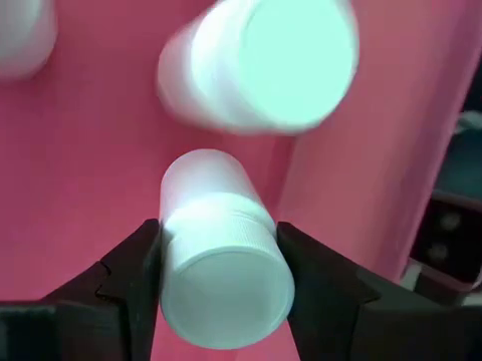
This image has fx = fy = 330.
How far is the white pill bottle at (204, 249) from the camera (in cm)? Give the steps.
Real size ≈ 3.1 cm
Endpoints: (162, 250), (279, 248)
Apparent size = √((279 - 162)² + (250 - 248)²) = 117 px
Depth = focal length · real size / apparent size = 330 · 3.1 / 117 = 8.7 cm
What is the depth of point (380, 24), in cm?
13.5
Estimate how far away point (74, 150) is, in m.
0.136
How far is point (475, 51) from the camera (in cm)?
10.2
